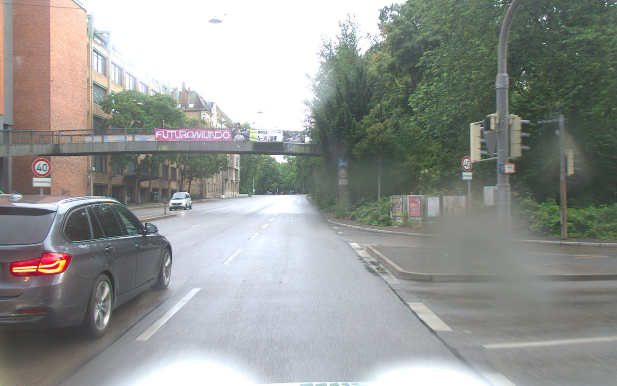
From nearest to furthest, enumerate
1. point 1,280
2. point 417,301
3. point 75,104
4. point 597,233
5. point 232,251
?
point 1,280
point 417,301
point 232,251
point 597,233
point 75,104

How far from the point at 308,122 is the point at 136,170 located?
3426 cm

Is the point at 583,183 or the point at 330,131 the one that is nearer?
the point at 583,183

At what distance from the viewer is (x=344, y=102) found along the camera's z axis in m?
33.0

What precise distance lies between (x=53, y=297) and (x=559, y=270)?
9.41m

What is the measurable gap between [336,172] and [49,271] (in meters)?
28.8

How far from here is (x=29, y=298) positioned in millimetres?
4176

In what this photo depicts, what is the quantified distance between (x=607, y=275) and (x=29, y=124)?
4641cm

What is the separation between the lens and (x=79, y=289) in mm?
4859

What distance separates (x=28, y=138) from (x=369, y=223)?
111ft

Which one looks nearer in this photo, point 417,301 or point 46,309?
point 46,309

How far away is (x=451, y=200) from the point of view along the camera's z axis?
2269 centimetres

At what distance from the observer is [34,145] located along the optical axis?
3763cm

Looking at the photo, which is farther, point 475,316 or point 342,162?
point 342,162

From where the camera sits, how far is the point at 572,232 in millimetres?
19661

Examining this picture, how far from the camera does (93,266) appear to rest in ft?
17.0

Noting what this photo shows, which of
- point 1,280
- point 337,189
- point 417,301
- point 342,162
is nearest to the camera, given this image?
point 1,280

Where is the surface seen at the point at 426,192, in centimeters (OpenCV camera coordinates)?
(594, 12, 2728)

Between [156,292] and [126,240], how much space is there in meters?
1.30

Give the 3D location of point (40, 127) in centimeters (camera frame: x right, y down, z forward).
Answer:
(-2351, -511, 4471)

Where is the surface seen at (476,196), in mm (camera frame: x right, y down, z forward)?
(8000, 289, 25495)

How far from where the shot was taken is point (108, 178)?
69.3m

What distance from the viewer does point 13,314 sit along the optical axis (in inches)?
158
